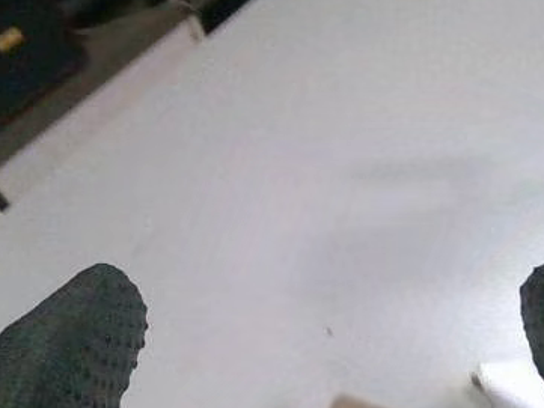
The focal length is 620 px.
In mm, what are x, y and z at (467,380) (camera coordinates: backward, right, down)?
(-259, 84, 76)

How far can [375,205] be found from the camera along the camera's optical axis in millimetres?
375

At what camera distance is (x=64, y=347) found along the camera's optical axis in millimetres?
73

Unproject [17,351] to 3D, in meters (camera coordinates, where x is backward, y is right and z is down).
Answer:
(-0.072, -0.030, 0.018)

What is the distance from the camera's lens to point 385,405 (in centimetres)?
26.5

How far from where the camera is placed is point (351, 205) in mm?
384

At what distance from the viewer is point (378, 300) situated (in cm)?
31.3

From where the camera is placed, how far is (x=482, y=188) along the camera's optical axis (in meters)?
0.350

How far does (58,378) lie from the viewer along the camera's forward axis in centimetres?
6.9

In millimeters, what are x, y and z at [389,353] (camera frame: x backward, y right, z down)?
(-285, 55, 71)

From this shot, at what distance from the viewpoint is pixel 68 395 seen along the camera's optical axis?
2.83 inches

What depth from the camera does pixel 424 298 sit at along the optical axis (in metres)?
0.302

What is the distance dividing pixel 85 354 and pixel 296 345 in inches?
9.50
